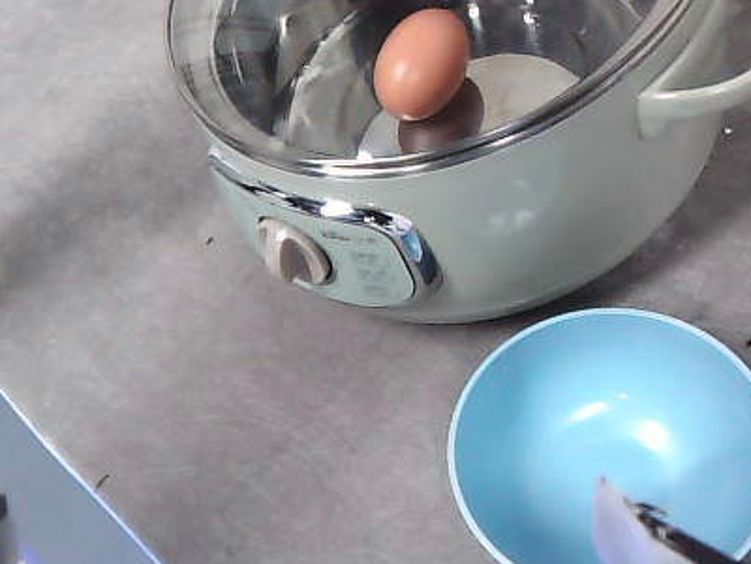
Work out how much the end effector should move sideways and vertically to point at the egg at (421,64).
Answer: 52 millimetres to the right / 55 millimetres up
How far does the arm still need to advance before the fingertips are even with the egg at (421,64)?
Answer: About 312 millimetres
